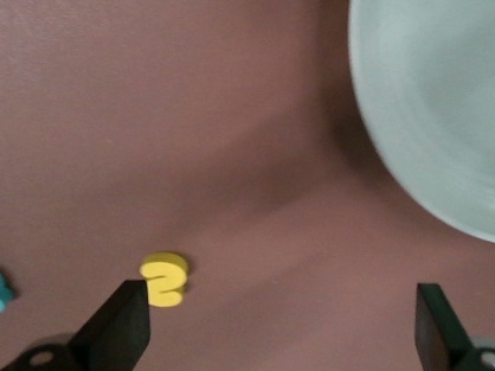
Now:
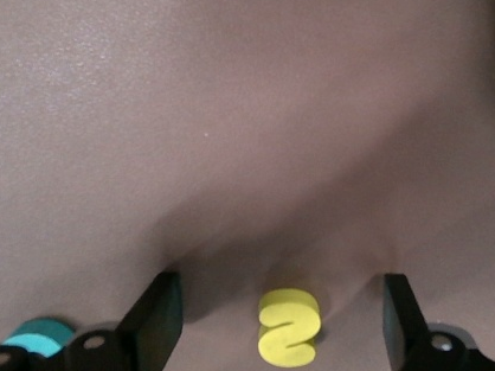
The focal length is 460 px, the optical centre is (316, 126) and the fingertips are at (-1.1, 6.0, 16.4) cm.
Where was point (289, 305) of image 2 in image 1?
[165, 264]
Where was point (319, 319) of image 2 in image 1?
[185, 276]
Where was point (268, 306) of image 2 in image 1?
[149, 263]
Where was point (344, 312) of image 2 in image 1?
[205, 273]
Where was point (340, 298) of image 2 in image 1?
[203, 264]
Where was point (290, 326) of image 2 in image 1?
[164, 278]
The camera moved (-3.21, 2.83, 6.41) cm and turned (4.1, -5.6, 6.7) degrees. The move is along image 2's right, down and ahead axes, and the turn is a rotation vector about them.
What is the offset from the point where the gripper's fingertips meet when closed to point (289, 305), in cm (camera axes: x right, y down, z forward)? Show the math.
Same point in image 1: (165, 264)
Lens distortion: small
With the camera's turn undone = (165, 264) rotated by (-4.1, 5.6, -6.7) degrees = (229, 311)
Shift in x = 229 − 289 = -60 px
Pixels from centre = 229 − 316 = -87 px
Depth = (focal length × move right − pixels from centre × move ahead) ÷ shift = (460 × (-3.21) − (-87) × 6.41) ÷ (-60) = (-1476.6 − (-557.67)) ÷ (-60) = -918.93 ÷ (-60) = 15.3 cm
Right of the camera = (x − centre x) × depth ÷ focal length = (289 − 316) × 15.3 ÷ 460 = -0.9 cm
Down from the camera = (y − centre y) × depth ÷ focal length = (305 − 126) × 15.3 ÷ 460 = 6.0 cm
Offset = (right, down, depth) − fingertips = (-0.9, 6.0, 15.3) − (-1.1, 6.0, 16.4) = (0.2, 0.0, -1.1) cm
If I closed now, would that point be between the fingertips? yes
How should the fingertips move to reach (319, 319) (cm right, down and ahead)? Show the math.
Same point in image 1: (185, 276)
Lens distortion: small
With the camera's turn undone = (185, 276) rotated by (-4.1, 5.6, -6.7) degrees = (250, 322)
Shift in x = 250 − 319 = -69 px
Pixels from centre = 250 − 316 = -66 px
Depth = (focal length × move right − pixels from centre × move ahead) ÷ shift = (460 × (-3.21) − (-66) × 6.41) ÷ (-69) = (-1476.6 − (-423.06)) ÷ (-69) = -1053.54 ÷ (-69) = 15.3 cm
Right of the camera = (x − centre x) × depth ÷ focal length = (319 − 316) × 15.3 ÷ 460 = 0.1 cm
Down from the camera = (y − centre y) × depth ÷ focal length = (319 − 126) × 15.3 ÷ 460 = 6.4 cm
Offset = (right, down, depth) − fingertips = (0.1, 6.4, 15.3) − (-1.1, 6.0, 16.4) = (1.2, 0.4, -1.1) cm
If I closed now, would that point be between the fingertips? yes
